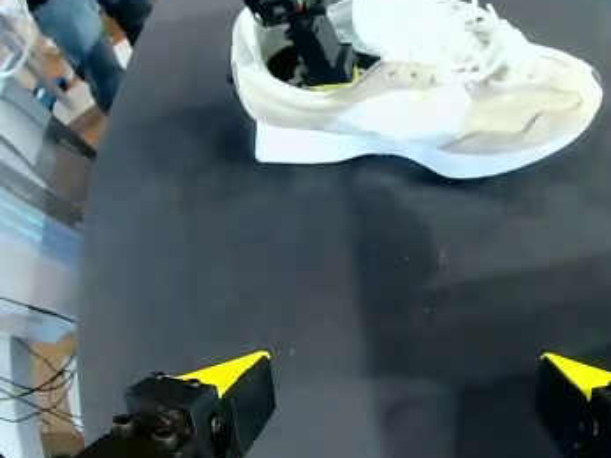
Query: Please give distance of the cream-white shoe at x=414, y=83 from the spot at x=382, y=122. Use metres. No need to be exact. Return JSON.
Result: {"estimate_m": 0.03}
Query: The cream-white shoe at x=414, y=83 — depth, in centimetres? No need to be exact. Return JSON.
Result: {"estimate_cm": 20}
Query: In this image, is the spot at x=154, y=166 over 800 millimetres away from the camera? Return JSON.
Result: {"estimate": false}
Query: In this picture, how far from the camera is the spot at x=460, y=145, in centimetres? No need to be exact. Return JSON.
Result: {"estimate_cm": 23}
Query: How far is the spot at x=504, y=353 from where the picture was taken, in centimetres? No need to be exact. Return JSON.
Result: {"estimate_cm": 21}
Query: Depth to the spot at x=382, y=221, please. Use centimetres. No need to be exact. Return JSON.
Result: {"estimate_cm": 27}
